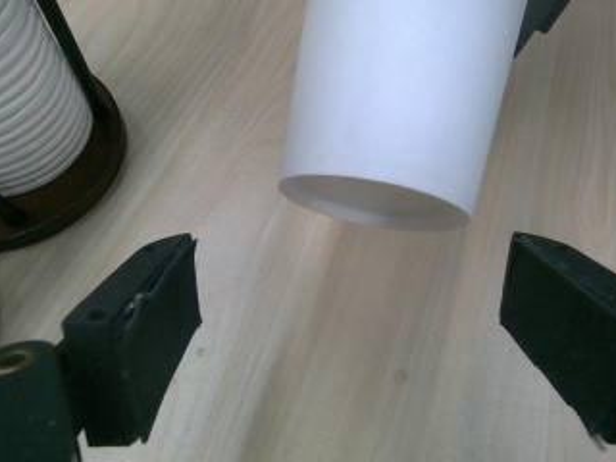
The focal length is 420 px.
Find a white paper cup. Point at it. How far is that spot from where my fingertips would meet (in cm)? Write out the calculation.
Where the fingertips would meet: at (345, 258), depth ~ 11.4 cm
White paper cup: at (405, 60), depth ~ 9.4 cm
Ahead = object depth - fingertip depth = 9.4 - 11.4 = -2.0 cm
Right of the fingertips ~ 1.2 cm
Down from the fingertips ~ -4.6 cm
Straight-line distance = sqrt(ahead**2 + right**2 + down**2) = sqrt((-2.0)**2 + 1.2**2 + (-4.6)**2) = 5.2 cm
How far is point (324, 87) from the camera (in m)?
0.101
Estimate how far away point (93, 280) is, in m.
0.183
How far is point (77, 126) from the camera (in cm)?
18.9
